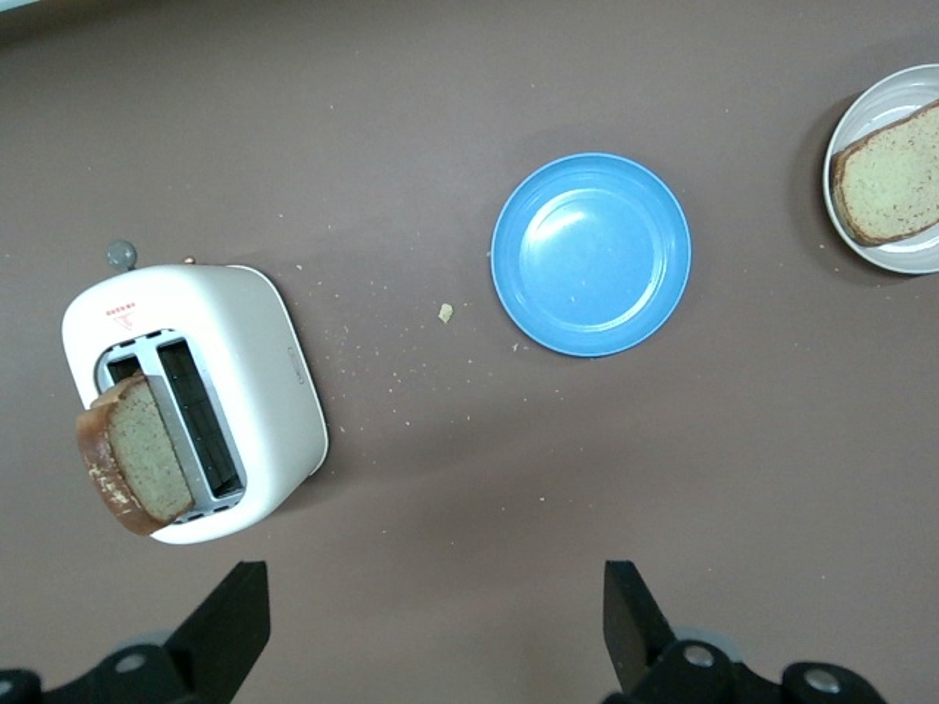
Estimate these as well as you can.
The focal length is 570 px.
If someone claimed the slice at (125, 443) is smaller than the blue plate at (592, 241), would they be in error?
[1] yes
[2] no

2

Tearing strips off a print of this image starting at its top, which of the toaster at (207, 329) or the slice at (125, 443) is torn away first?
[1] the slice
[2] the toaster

2

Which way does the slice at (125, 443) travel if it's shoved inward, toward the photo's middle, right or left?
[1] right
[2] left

1

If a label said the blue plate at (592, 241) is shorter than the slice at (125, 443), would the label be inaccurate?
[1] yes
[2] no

1

